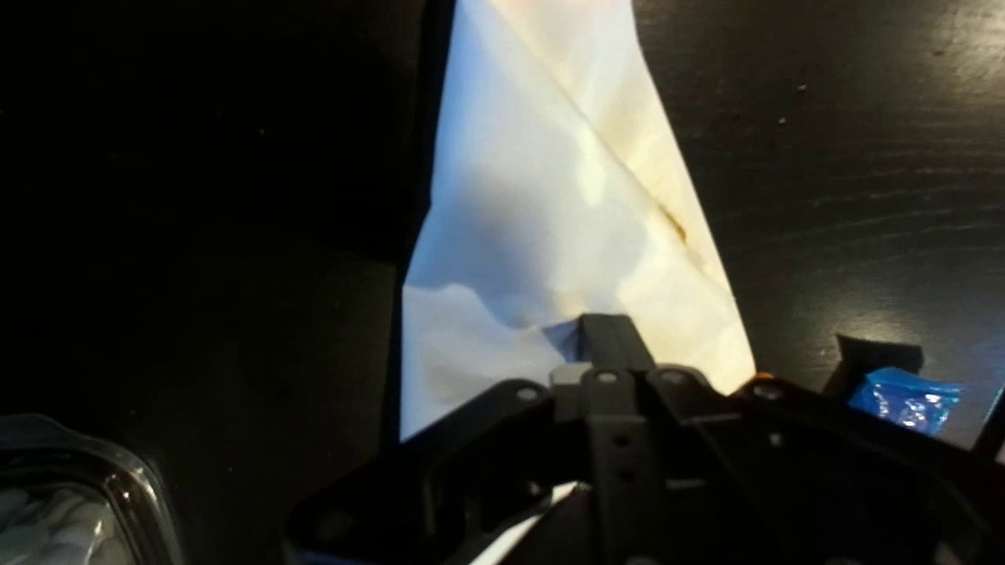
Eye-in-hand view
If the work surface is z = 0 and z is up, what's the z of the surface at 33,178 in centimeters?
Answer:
0.0 centimeters
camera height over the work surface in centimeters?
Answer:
15.4 centimeters
